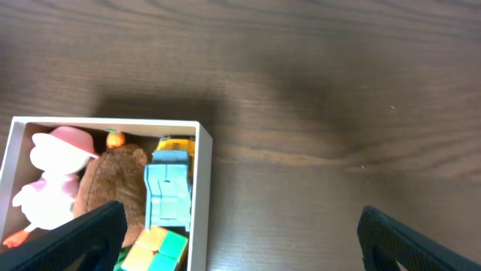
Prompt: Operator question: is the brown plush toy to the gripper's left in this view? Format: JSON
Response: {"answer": true}

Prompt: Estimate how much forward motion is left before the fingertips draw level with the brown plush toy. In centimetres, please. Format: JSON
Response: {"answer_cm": 12.9}

